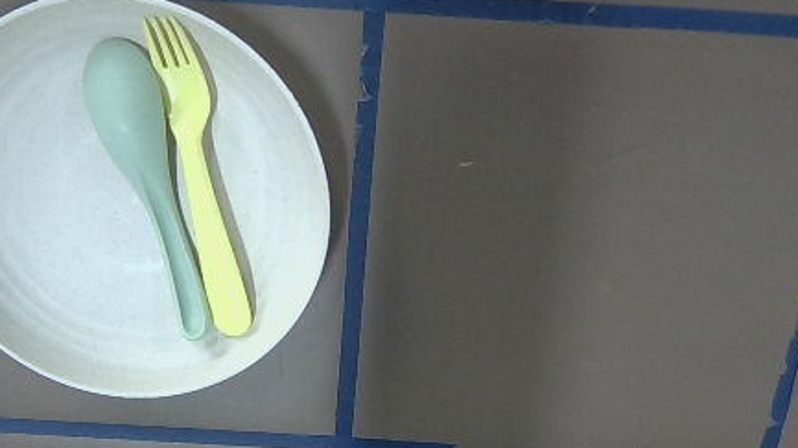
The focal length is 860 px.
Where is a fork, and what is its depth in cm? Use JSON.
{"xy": [174, 54], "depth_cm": 39.9}
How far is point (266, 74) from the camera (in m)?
0.389
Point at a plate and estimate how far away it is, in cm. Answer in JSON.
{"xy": [37, 235], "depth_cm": 43.9}
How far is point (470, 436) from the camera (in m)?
0.484
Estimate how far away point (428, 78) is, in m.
0.413
